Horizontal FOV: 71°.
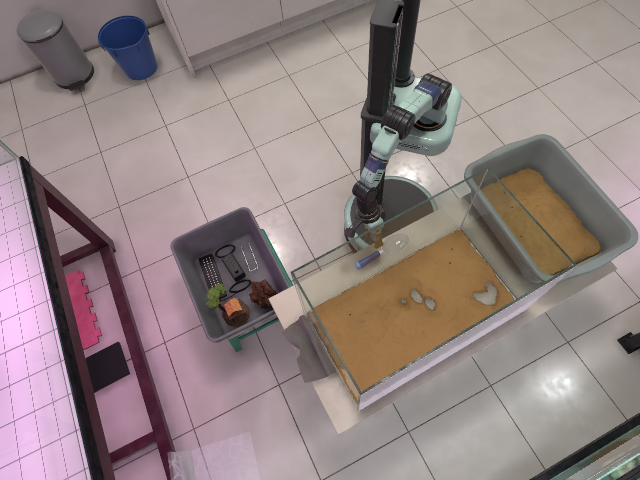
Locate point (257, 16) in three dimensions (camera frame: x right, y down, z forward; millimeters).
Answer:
(-359, -1284, 2569)

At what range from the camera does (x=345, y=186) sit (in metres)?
2.306

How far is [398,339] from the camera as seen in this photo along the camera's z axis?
137.1cm

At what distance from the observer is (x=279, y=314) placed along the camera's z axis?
144.6 cm

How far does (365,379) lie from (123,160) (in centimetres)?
188.3

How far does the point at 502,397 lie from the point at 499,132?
4.477 ft

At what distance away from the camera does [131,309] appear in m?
2.082

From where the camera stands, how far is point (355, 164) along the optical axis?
2.363m

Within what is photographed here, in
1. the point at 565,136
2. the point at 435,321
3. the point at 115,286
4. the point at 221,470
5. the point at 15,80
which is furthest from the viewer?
the point at 15,80

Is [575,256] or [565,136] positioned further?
[565,136]

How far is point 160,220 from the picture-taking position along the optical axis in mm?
2286

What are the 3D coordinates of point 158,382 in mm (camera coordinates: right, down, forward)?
(-696, 614, 1927)

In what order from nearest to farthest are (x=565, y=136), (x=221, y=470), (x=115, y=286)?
(x=221, y=470)
(x=115, y=286)
(x=565, y=136)

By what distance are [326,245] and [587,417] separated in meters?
1.289

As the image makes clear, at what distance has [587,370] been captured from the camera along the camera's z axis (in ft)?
6.037

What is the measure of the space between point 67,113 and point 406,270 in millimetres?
2304

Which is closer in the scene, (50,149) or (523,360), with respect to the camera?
(523,360)

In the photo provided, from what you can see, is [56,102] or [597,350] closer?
[597,350]

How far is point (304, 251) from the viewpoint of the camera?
7.080 feet

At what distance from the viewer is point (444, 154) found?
2.355m

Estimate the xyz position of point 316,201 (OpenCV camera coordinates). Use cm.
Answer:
(-1.8, -19.6, 227.8)

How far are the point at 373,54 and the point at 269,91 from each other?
5.077ft

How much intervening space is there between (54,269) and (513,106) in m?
2.334
